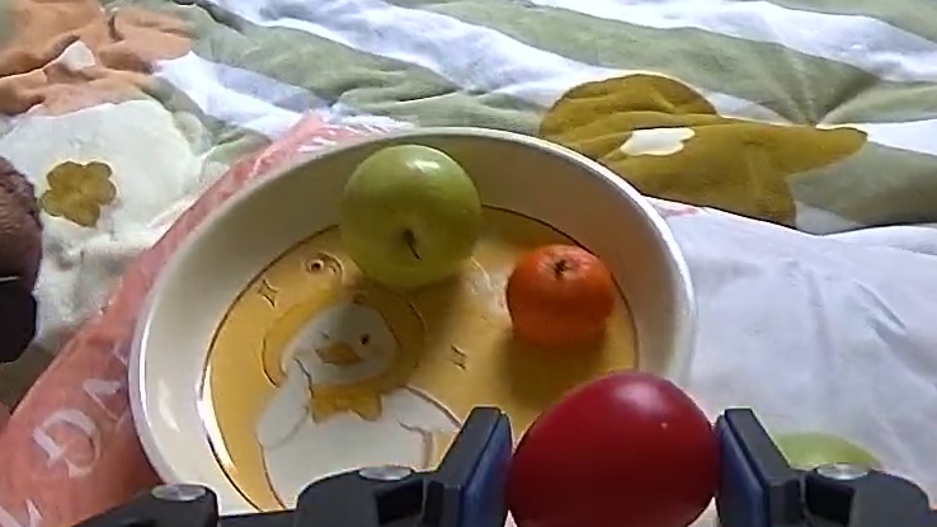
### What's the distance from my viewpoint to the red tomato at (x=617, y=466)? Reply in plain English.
Depth: 12.9 centimetres.

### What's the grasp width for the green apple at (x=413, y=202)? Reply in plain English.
My estimate is 5.4 centimetres.

